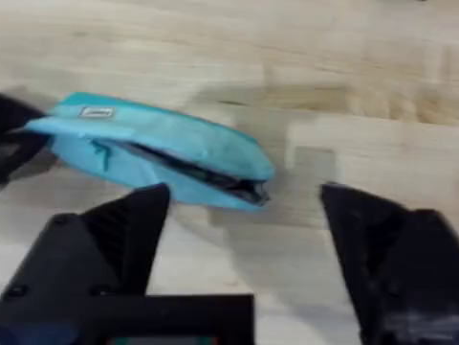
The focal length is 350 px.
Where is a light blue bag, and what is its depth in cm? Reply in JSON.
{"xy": [141, 145], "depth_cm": 29.9}
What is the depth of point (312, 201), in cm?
40.6
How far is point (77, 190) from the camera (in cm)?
38.5
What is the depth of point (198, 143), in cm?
30.4
